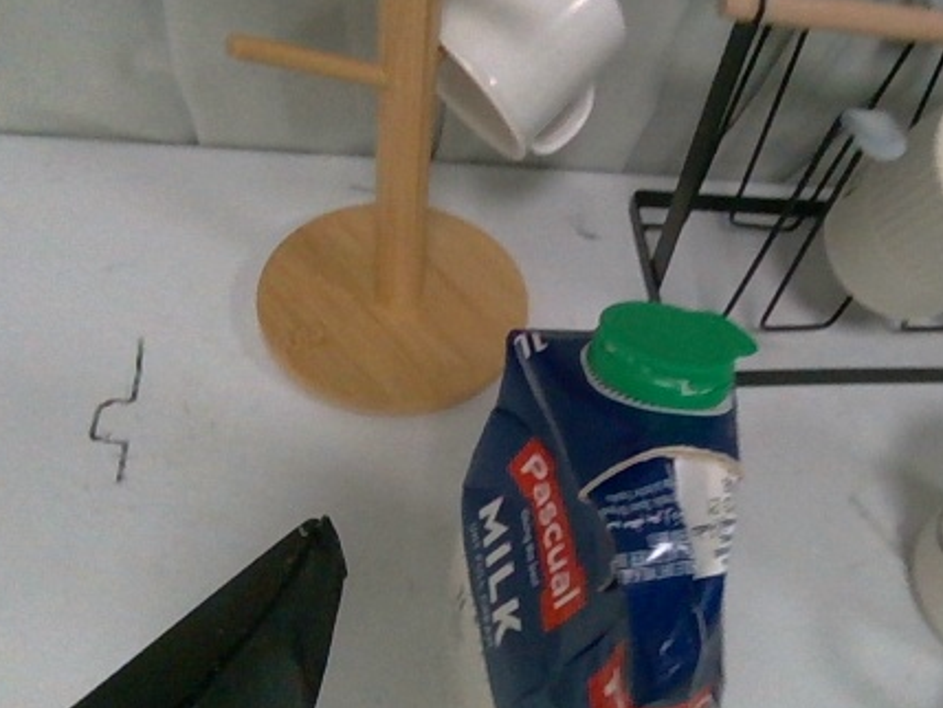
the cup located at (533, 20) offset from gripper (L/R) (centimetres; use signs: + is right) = -3.5
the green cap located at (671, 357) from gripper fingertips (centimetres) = 7.8
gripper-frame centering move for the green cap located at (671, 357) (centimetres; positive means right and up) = [0.5, -2.2]
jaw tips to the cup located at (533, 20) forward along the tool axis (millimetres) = 267
